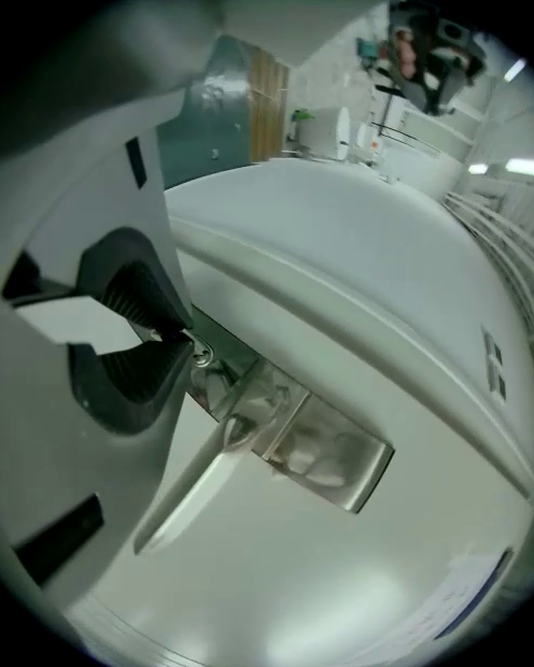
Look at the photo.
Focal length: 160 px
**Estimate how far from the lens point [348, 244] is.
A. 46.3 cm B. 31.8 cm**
B

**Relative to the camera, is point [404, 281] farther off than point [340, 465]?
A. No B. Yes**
B

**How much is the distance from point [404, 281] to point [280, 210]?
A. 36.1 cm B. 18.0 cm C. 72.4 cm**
A

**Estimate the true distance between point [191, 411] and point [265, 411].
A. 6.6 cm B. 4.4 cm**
A

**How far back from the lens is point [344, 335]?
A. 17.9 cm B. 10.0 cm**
A

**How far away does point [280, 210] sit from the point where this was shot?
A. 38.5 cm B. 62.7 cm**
A

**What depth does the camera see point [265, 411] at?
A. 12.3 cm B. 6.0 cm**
A

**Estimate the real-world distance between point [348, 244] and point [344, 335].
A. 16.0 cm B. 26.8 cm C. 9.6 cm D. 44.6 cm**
B

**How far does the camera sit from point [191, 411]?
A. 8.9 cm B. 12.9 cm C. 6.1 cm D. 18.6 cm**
B

